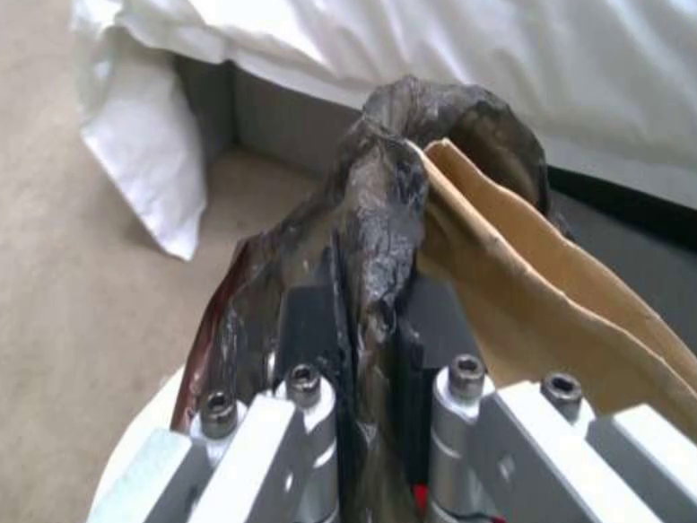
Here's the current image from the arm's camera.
Which one is closer up, the point at [135, 334] or the point at [246, 187]? point at [135, 334]
In the actual world, the point at [50, 82] is how far from the point at [135, 334], in centimetres? 68.7
How much further from the lens than the point at [109, 332] is the point at [50, 82], in centimetres? 37.0
What is the direct line distance between the point at [68, 239] and the point at [109, 332], in centimetres? 20.0
How far from the camera would you say the point at [169, 348] is, in centimetres? 67.2
